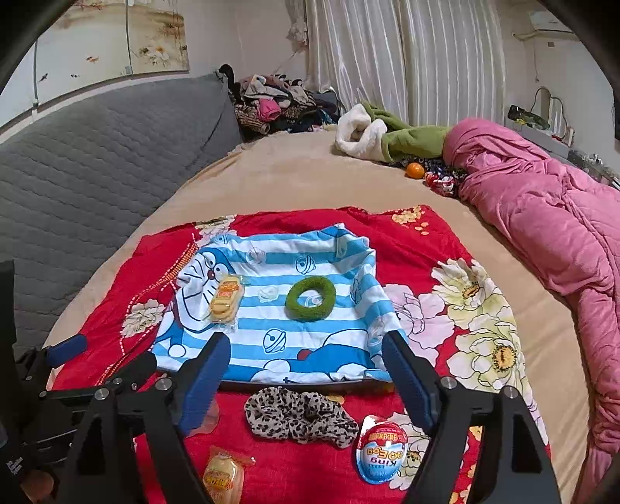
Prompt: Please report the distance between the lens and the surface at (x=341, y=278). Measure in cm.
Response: 38.7 cm

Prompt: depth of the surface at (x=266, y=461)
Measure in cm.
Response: 19.5 cm

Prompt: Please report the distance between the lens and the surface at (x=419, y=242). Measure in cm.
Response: 40.7 cm

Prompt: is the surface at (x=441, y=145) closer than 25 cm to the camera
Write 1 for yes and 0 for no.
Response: 0

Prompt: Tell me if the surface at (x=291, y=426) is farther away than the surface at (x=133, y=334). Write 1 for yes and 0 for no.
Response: 0

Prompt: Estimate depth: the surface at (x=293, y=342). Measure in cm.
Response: 31.7 cm

